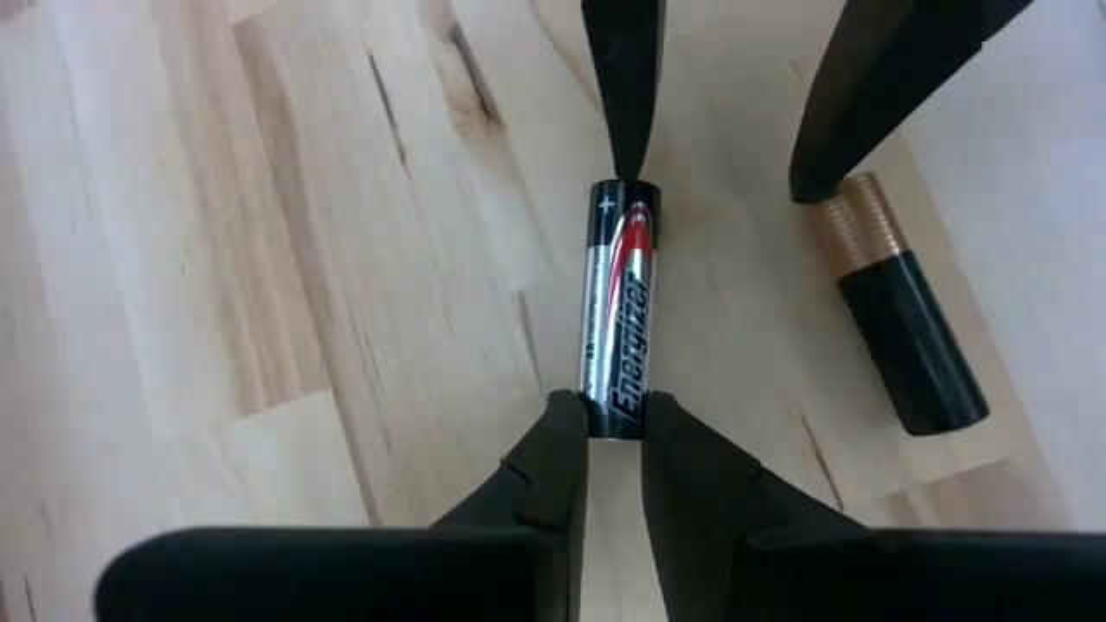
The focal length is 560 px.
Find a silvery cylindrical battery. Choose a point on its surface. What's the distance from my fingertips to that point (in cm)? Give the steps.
Where the fingertips would meet: at (610, 414), depth ~ 11.0 cm
Silvery cylindrical battery: at (624, 199), depth ~ 10.5 cm
Ahead = object depth - fingertip depth = 10.5 - 11.0 = -0.5 cm
Right of the fingertips ~ 0.2 cm
Down from the fingertips ~ -4.1 cm
Total distance = sqrt(ahead**2 + right**2 + down**2) = sqrt((-0.5)**2 + 0.2**2 + (-4.1)**2) = 4.1 cm
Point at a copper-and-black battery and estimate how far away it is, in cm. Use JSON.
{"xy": [916, 353], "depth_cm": 9.9}
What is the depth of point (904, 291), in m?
0.100
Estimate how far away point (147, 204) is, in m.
0.130
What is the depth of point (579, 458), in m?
0.075
